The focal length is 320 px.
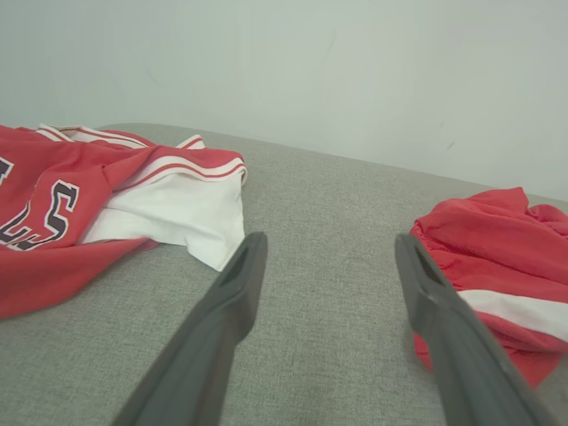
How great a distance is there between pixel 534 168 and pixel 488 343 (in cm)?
72.3

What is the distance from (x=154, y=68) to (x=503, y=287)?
0.661 m

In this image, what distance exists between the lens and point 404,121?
0.598 m

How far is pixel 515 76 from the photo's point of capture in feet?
1.737

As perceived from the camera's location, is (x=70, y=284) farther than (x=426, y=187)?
No

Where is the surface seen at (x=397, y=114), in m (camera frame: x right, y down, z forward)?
(0.216, -0.187, 0.594)

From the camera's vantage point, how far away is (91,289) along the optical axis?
0.216 meters

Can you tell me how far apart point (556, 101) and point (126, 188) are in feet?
2.318

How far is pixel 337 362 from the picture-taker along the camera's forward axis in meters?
0.184

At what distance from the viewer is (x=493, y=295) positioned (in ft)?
0.623

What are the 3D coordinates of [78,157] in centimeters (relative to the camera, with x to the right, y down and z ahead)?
(-16.4, -4.4, 27.4)

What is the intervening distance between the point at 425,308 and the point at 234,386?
5.34 inches

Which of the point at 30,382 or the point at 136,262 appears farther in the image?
the point at 136,262

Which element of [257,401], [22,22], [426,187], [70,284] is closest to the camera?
[257,401]

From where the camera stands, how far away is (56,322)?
7.72 inches

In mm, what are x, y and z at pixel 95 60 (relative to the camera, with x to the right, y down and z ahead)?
(-348, -285, 639)

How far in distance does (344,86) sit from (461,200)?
15.57 inches

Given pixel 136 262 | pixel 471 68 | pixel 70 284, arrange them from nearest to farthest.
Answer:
pixel 70 284, pixel 136 262, pixel 471 68

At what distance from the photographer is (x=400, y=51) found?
0.545 metres

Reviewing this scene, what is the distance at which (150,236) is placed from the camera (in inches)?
9.49

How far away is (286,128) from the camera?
0.642 m

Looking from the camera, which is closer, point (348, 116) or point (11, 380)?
point (11, 380)

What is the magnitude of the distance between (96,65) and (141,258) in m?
0.566
